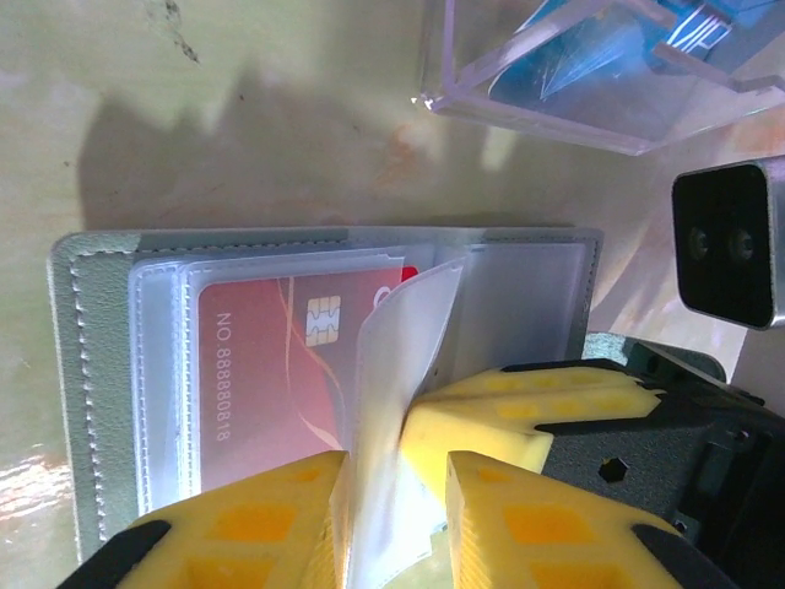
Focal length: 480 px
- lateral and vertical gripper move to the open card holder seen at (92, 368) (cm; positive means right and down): [-5, -2]
